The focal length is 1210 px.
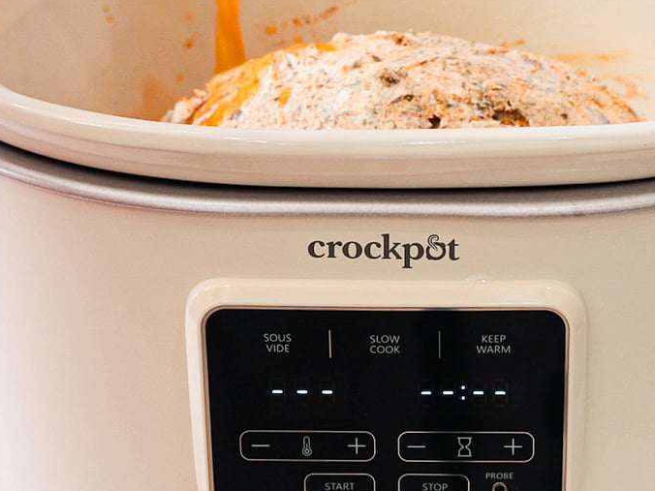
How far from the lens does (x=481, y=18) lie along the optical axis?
885mm

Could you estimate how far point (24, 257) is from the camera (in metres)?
0.53

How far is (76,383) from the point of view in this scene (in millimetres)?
545

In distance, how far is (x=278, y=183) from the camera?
483 mm

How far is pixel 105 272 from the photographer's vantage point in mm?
516

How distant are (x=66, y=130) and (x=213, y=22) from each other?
0.40 m

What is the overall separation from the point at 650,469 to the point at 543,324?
0.30 ft

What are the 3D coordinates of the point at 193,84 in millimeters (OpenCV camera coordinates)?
(-97, -117, 883)

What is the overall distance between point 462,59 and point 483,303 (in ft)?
0.78

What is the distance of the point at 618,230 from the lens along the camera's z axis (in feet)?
1.58

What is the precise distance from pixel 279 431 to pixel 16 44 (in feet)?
1.04

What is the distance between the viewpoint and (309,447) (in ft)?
1.77

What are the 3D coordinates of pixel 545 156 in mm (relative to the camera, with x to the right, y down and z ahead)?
(83, -34, 457)

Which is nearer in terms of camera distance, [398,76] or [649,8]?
[398,76]

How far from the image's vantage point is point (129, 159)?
49 centimetres

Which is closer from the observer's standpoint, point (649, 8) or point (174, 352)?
point (174, 352)

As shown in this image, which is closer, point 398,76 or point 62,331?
point 62,331

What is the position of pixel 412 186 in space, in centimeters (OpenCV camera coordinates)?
(3, -2, 48)

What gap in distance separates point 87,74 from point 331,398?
0.37m

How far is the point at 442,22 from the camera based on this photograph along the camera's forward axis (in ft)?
2.90

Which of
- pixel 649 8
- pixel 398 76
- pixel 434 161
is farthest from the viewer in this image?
pixel 649 8

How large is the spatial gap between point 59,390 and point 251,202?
14cm

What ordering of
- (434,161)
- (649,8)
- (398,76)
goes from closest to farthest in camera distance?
(434,161), (398,76), (649,8)
